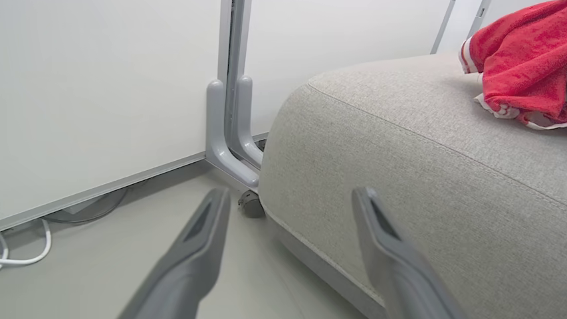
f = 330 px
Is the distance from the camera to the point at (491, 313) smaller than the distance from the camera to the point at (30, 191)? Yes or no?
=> Yes
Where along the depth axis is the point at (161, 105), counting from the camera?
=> Close to 61.4 centimetres.
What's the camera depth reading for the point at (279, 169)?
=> That's 49.0 centimetres.
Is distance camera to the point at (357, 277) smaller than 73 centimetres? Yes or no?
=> Yes
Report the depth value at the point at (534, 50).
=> About 33.1 centimetres.
